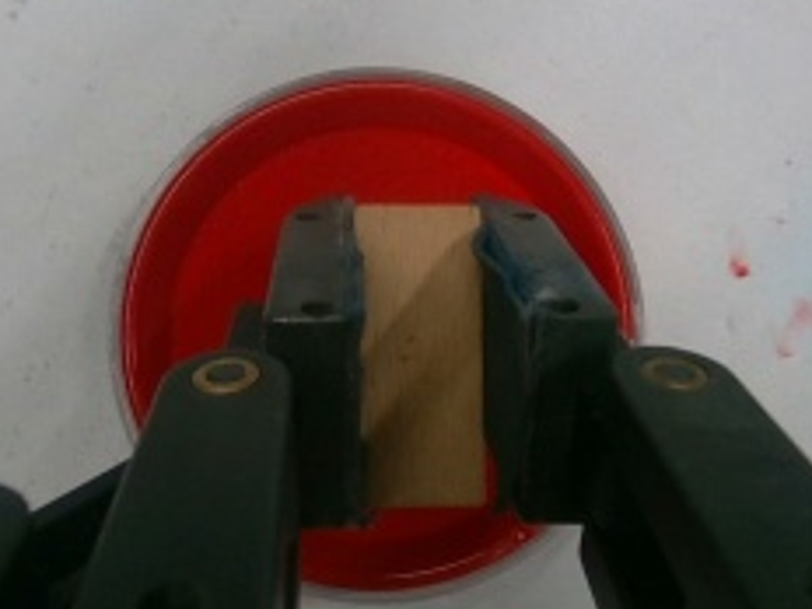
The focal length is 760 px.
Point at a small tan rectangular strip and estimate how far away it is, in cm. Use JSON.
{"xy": [425, 320], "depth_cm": 10.1}
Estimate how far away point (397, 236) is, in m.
0.10
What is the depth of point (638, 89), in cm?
12.9
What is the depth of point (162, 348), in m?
0.11
